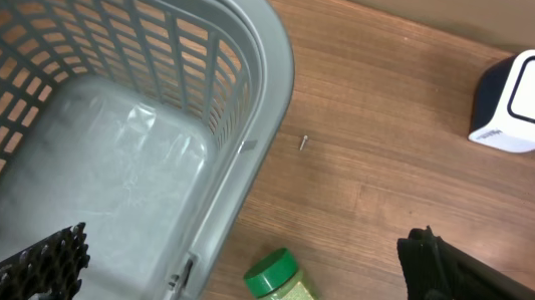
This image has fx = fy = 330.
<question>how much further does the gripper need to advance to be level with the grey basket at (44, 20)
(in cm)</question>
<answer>27.3</answer>
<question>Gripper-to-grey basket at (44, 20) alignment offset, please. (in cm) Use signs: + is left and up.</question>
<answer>(20.1, 3.0)</answer>
